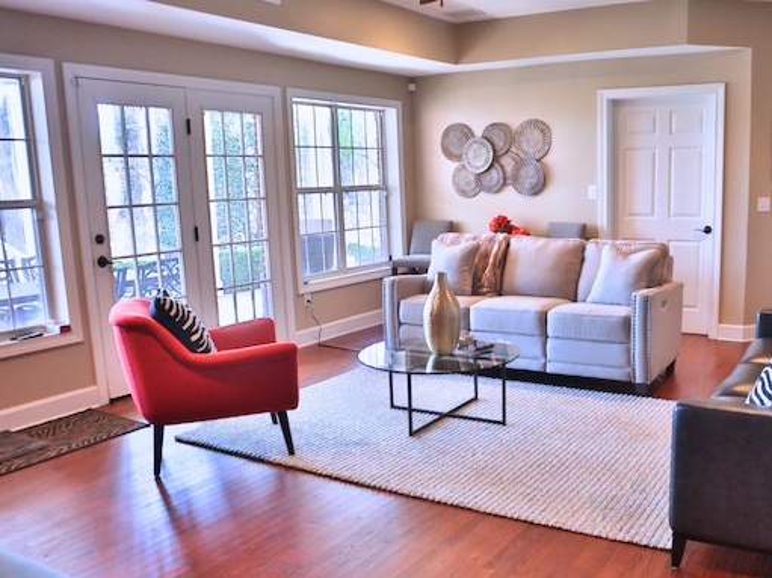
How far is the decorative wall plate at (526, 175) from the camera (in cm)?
675.8
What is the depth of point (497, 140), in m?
6.84
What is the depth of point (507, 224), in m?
6.68
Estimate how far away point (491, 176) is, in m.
6.95
